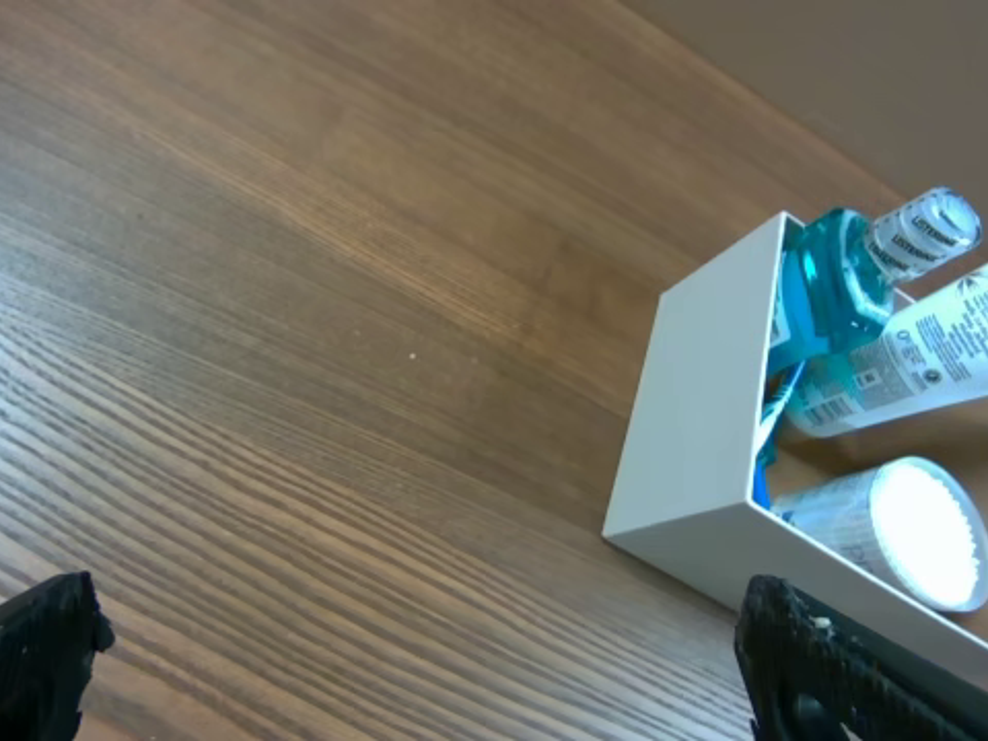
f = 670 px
Q: How far off are the gripper fingertips from the tube located at (980, 340)?
(1) 20.2 centimetres (2) 11.1 centimetres (3) 36.8 centimetres (4) 6.1 centimetres
A: (3)
